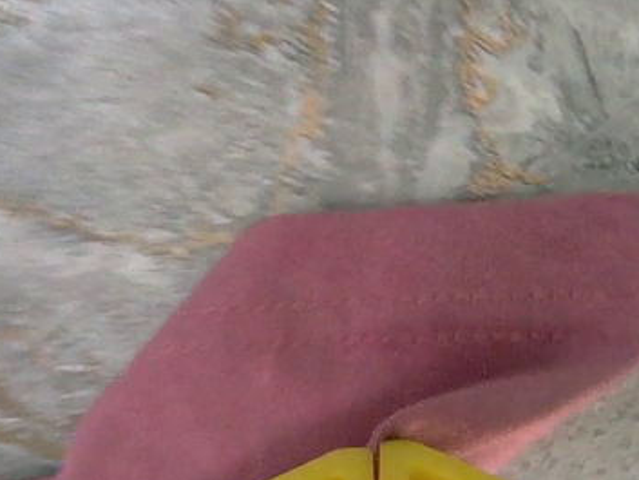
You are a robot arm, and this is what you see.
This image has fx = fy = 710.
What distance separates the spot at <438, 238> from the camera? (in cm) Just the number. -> 11.1
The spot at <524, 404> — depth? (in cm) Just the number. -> 10.5
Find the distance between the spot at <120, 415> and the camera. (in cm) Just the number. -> 13.6
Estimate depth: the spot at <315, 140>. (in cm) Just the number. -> 12.1
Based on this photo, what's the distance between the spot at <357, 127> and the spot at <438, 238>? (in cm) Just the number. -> 2.3
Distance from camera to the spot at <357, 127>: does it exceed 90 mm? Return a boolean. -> true
